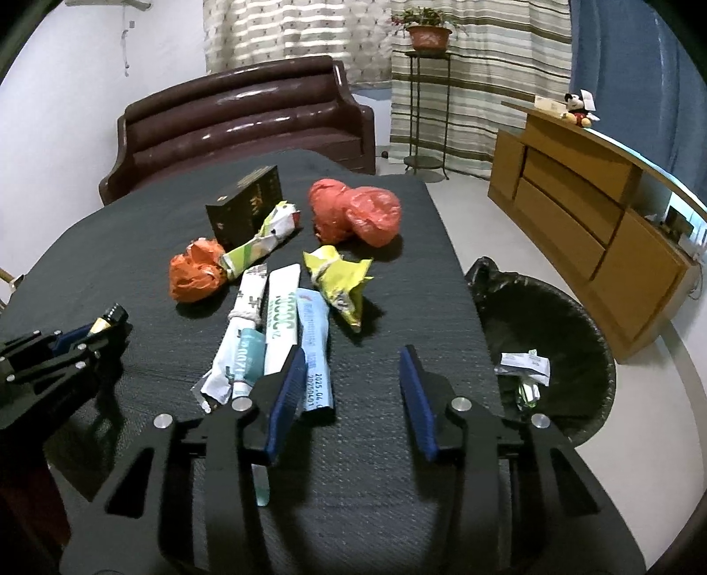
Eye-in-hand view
[request] How far from the camera would you say the spot at pixel x=409, y=289 is (millimetres)? Roughly is fine. Number only.
[reply] 172
[request] How far from the camera would you say the spot at pixel x=380, y=300 is (millimetres)? Roughly is fine. Number only.
[reply] 166
[request] How far from the camera would you say the spot at pixel x=174, y=244 is (millimetres)? Roughly is fine. Number only.
[reply] 238
[request] How far from the camera would you say the spot at pixel x=326, y=232 is (millimetres)? Roughly is fine. Number only.
[reply] 207
[request] How far from the camera would you say the spot at pixel x=234, y=382 is (millimetres)? Roughly is fine. Number only.
[reply] 108
